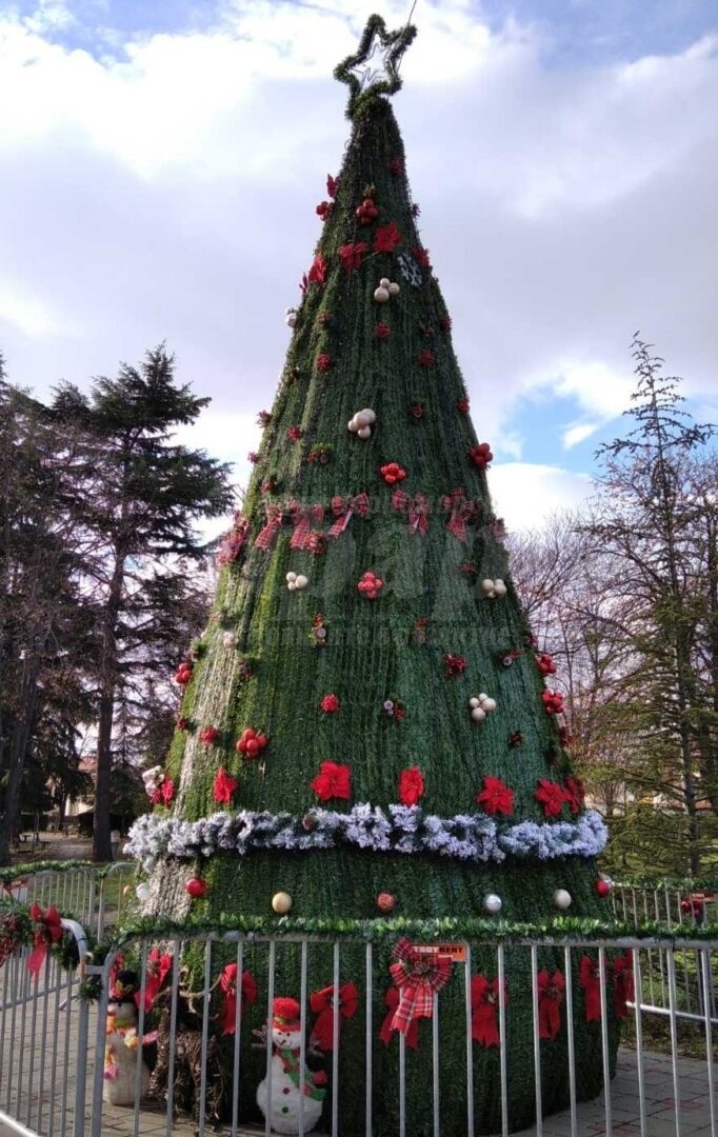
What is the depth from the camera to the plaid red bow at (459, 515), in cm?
588.3
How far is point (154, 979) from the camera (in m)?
4.95
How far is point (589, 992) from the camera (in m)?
5.07
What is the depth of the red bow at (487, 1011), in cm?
455.9
